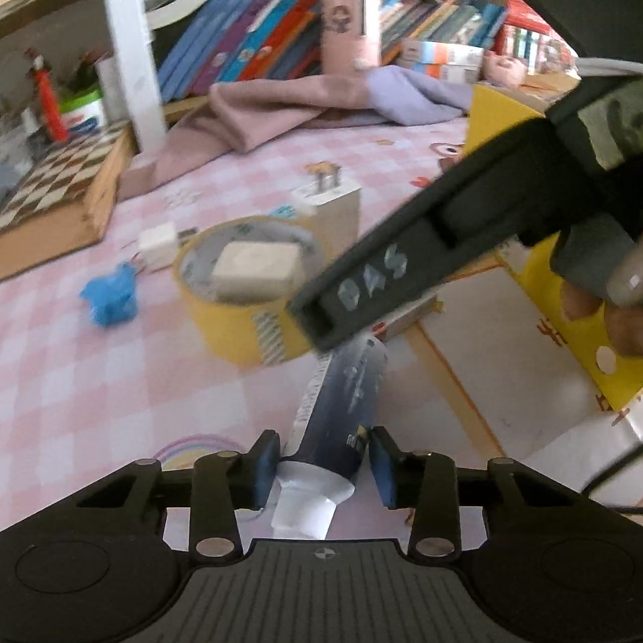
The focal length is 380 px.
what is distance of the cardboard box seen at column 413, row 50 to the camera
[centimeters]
45.6 centimeters or so.
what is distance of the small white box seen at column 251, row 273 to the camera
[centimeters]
17.8 centimeters or so.
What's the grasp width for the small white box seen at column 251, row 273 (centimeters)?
It's about 4.7 centimeters across.
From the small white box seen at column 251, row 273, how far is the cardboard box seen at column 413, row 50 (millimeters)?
It comes to 553 millimeters.
